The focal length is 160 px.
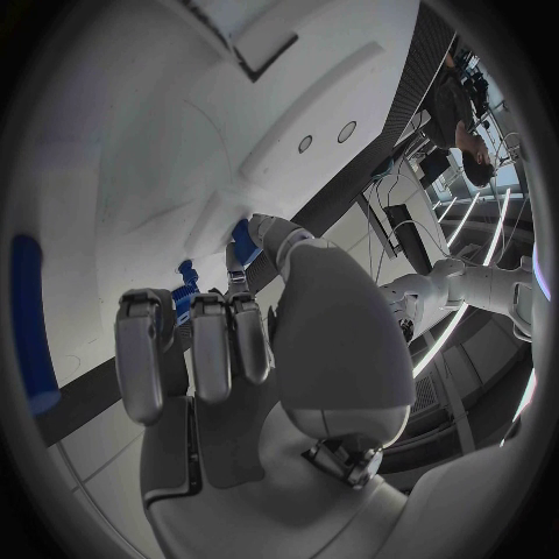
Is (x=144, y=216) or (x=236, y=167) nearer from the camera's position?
(x=144, y=216)

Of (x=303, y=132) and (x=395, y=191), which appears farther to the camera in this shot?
(x=395, y=191)

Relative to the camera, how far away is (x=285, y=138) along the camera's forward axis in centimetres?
7.8

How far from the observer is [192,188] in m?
0.073

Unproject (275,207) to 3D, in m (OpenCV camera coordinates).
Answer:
(0.000, -0.060, 0.157)

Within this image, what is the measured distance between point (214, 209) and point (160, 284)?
7.8cm

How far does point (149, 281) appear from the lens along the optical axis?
10.2cm

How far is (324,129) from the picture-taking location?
8.9 cm

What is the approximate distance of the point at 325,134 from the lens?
0.311 ft

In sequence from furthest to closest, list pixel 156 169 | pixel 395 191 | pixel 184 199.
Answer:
pixel 395 191, pixel 184 199, pixel 156 169

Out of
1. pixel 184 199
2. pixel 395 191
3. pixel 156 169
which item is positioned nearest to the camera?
pixel 156 169

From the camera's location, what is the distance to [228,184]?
0.090 metres

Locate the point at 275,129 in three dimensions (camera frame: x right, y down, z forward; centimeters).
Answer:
(0.0, -6.8, 7.4)

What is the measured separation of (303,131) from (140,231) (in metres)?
0.105

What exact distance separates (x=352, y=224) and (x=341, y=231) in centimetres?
10.4

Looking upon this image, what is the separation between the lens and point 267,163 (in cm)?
9.0

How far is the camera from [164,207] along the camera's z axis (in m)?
0.068

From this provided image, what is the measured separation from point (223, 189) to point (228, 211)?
20 millimetres

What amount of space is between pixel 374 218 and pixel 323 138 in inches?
31.27

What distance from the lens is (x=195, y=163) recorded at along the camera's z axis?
6.1 cm

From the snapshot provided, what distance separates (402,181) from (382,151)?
3.173 ft

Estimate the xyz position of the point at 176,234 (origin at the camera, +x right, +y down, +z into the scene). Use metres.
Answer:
(-0.066, -0.024, 0.091)

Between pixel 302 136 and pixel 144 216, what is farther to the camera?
pixel 302 136
